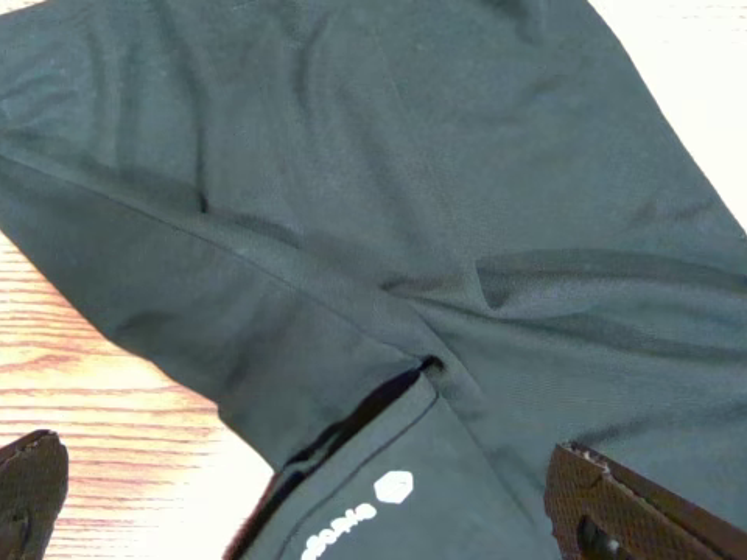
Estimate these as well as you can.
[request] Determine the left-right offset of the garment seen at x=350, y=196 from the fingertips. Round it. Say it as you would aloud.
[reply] one inch to the right
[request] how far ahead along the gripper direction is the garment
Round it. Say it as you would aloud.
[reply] eight inches
